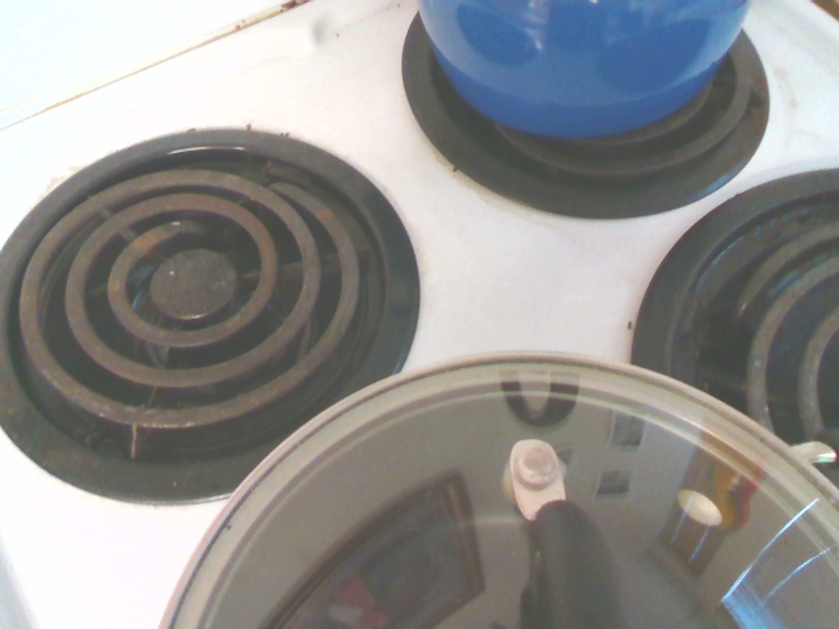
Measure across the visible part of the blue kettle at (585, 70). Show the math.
Physical span ≈ 12.1 cm
Edge pixels: (443, 70), (716, 70)
Apparent span = 716 - 443 = 273 px
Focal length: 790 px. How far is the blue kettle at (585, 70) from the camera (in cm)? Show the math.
Distance = focal length * physical span / apparent span = 790 * 12.1 / 273 = 35.0 cm
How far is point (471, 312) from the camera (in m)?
0.339
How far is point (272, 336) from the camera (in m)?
0.319
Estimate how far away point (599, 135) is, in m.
0.360
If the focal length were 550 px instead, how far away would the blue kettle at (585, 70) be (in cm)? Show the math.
Distance = focal length * physical span / apparent span = 550 * 12.1 / 273 = 24.4 cm
